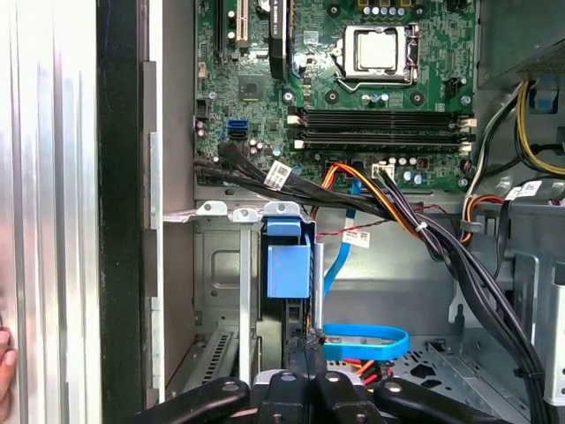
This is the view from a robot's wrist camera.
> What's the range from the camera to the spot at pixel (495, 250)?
About 25.7 centimeters
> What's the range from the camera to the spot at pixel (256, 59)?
About 30.3 centimeters
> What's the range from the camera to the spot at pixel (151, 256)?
About 16.0 centimeters
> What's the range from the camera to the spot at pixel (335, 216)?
About 32.3 centimeters
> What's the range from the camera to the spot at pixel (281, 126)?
About 30.5 centimeters
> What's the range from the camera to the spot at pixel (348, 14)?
About 30.1 centimeters
